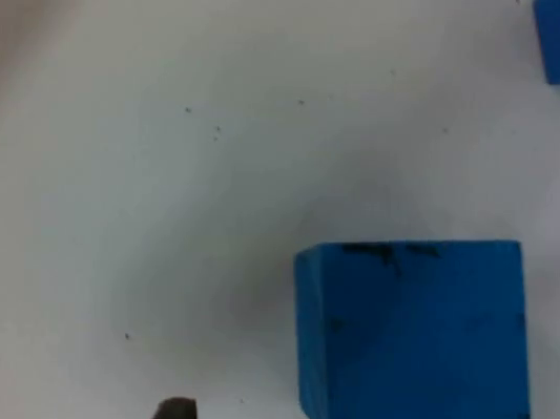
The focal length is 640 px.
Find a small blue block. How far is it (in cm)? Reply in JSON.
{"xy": [411, 326], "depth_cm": 15.3}
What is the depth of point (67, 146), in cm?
20.2
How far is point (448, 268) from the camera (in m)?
0.155
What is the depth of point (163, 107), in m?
0.204
